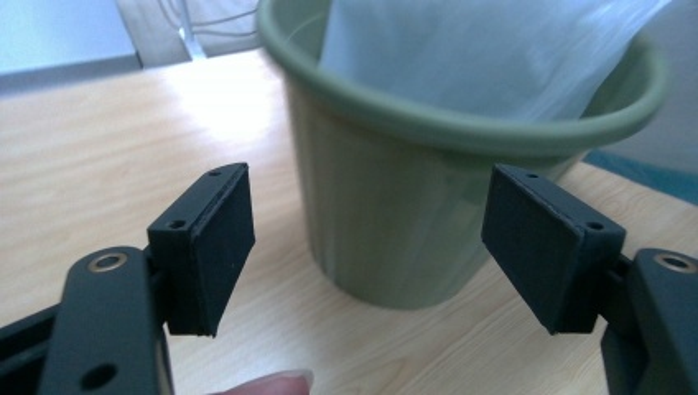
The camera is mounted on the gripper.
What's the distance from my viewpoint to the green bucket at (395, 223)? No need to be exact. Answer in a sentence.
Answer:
Measured from the camera, the green bucket at (395, 223) is 8 inches away.
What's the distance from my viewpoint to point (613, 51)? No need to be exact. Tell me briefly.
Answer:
Measured from the camera, point (613, 51) is 8 inches away.
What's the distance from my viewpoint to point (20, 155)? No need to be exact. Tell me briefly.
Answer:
Measured from the camera, point (20, 155) is 15 inches away.
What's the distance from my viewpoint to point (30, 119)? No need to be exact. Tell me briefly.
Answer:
Measured from the camera, point (30, 119) is 16 inches away.
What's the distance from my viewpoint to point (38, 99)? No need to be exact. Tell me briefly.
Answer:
Measured from the camera, point (38, 99) is 17 inches away.
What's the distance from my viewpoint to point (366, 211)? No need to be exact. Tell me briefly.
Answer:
Measured from the camera, point (366, 211) is 8 inches away.
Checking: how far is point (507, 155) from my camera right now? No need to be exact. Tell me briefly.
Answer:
The scene depth at point (507, 155) is 6 inches.
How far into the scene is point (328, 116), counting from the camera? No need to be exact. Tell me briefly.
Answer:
Along the camera's viewing axis, point (328, 116) is 6 inches out.
